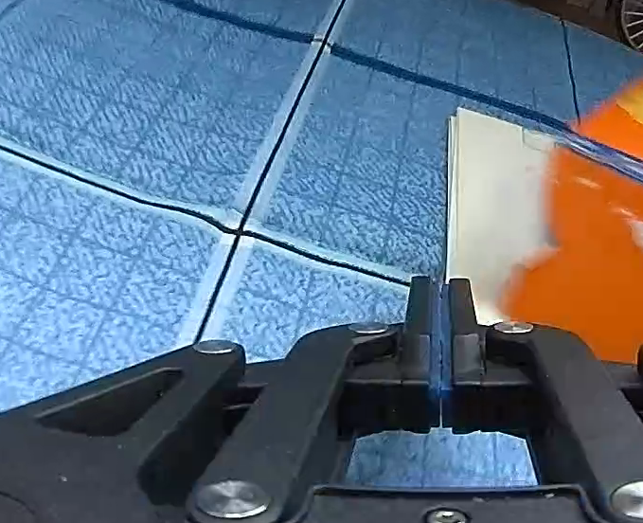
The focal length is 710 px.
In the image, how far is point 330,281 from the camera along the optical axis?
0.179 m

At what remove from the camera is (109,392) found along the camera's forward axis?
0.088 metres

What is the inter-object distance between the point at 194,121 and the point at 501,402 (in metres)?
0.138

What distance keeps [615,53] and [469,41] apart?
9.4 centimetres

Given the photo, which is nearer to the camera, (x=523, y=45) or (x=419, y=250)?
(x=419, y=250)

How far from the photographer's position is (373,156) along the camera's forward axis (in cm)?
21.8

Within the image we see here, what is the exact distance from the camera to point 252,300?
0.168m

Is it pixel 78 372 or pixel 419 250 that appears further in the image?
pixel 419 250

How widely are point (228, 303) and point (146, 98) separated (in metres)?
0.078

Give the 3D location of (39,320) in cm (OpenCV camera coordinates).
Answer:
(-6.2, 1.5, 14.7)

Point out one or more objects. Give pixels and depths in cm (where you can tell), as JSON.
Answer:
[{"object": "white paper sheet", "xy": [497, 189]}, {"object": "blue checked cloth", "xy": [24, 95], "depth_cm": 19.2}]

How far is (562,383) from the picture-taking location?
86 millimetres

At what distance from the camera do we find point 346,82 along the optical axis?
0.796 feet

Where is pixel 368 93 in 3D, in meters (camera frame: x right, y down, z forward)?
(0.016, -0.058, 0.241)

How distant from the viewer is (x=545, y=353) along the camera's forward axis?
9.6cm

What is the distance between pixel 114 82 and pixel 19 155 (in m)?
0.045

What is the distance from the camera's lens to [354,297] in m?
0.177

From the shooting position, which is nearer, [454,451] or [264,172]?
[454,451]
